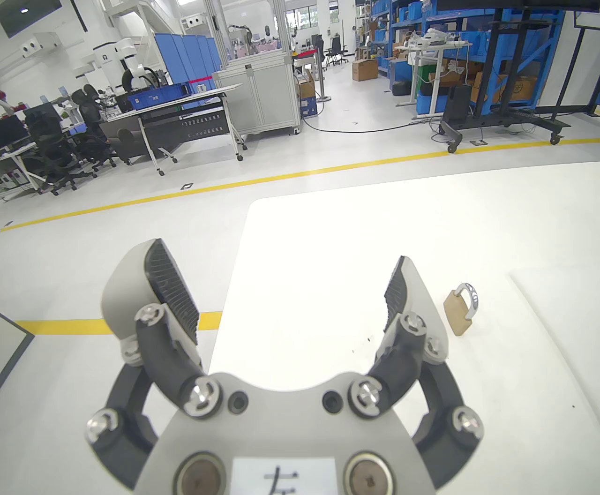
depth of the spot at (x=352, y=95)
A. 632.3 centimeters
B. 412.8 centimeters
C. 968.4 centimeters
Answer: B
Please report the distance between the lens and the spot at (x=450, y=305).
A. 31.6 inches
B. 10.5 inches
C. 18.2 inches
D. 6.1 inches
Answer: B
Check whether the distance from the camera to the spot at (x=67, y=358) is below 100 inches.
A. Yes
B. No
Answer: A
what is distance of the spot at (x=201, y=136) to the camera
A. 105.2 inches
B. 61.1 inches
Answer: A
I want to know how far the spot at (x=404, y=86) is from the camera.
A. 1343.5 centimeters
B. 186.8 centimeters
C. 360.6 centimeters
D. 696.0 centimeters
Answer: C
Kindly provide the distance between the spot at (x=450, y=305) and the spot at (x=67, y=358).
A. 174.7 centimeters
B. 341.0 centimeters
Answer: A
